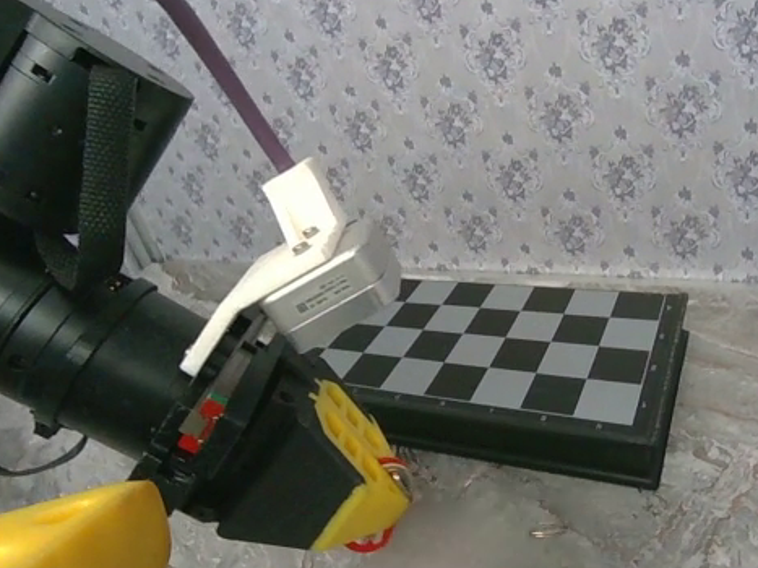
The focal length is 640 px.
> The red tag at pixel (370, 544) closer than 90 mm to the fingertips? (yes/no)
No
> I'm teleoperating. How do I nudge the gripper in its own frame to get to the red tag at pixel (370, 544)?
Left 44 mm, down 149 mm and forward 124 mm
